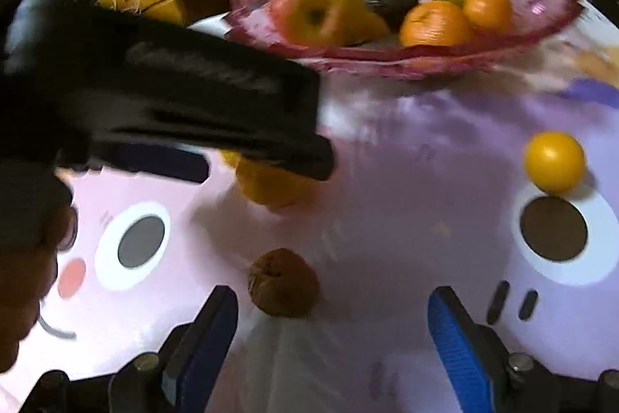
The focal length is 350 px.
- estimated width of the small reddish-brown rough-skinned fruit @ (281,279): 30 mm
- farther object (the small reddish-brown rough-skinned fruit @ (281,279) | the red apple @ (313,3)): The red apple
